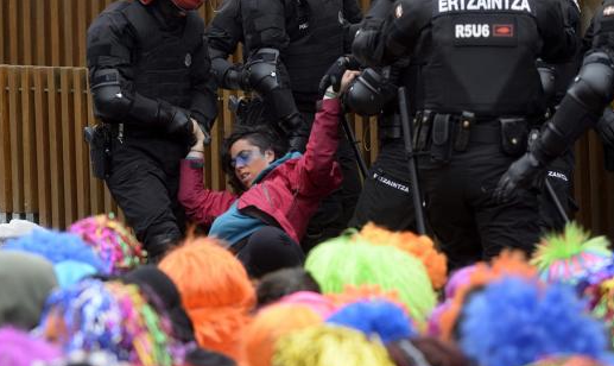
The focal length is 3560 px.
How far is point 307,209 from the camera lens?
1655 centimetres

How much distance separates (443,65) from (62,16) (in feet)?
33.2

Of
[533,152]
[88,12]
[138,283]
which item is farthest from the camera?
[88,12]

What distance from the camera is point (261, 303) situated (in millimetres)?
10507

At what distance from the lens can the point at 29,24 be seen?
24.7 metres

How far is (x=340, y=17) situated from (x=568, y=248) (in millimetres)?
8845

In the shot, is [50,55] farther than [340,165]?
Yes

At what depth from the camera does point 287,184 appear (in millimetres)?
16485

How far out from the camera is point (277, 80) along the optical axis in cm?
1841

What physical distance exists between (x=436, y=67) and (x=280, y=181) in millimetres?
1688

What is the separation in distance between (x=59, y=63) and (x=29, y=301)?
15236mm

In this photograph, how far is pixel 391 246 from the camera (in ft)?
36.7

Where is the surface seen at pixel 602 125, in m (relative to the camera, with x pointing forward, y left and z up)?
(18.13, -1.51, 0.29)

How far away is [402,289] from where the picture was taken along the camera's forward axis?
10473 mm

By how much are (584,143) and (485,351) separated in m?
14.3

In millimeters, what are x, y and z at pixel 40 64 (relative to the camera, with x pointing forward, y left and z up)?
(24790, 1855, 824)

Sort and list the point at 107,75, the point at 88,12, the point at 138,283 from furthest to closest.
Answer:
the point at 88,12, the point at 107,75, the point at 138,283

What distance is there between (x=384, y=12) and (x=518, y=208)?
59.6 inches

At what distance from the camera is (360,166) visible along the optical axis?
18897 mm

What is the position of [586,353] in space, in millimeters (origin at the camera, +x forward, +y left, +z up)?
(7888, -618, -377)

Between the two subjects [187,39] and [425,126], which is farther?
[187,39]

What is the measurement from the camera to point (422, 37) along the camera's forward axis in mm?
15134

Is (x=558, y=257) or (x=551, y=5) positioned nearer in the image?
(x=558, y=257)
